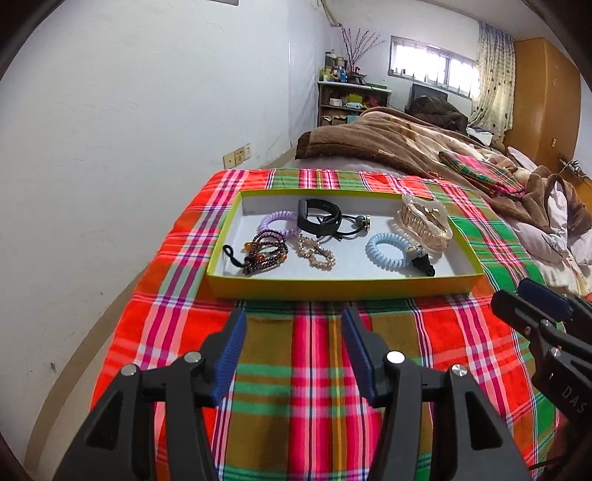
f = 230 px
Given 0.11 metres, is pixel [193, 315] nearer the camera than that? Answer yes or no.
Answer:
No
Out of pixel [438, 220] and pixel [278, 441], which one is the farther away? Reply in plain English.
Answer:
Pixel [438, 220] is further away.
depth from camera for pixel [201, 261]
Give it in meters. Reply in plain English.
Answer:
It's roughly 0.238 metres from the lens.
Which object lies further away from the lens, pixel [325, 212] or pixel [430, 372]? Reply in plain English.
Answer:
The farther one is pixel [325, 212].
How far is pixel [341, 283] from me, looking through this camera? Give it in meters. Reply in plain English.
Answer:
I'd estimate 0.181 metres.
